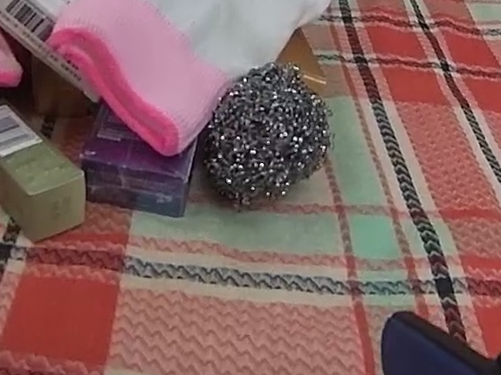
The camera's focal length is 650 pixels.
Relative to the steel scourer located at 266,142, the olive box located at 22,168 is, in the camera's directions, 9 cm left, 1 cm down and 1 cm back.
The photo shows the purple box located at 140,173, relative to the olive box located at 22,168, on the right.
